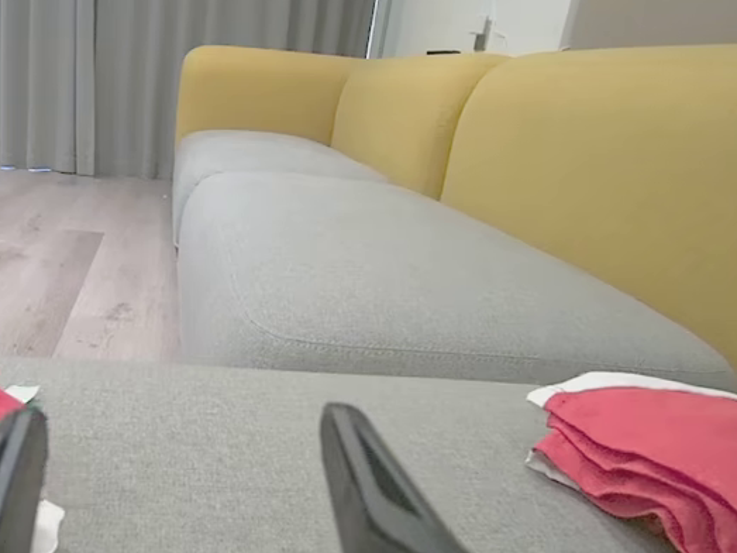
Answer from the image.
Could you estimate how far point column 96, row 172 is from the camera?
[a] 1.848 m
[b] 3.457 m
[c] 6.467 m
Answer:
b
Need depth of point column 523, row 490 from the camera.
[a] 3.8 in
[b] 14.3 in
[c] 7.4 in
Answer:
b
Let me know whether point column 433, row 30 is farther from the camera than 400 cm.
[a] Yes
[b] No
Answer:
b
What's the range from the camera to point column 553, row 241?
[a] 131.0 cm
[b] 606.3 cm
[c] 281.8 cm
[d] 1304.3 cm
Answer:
a
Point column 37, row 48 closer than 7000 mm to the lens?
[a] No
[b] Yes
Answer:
b
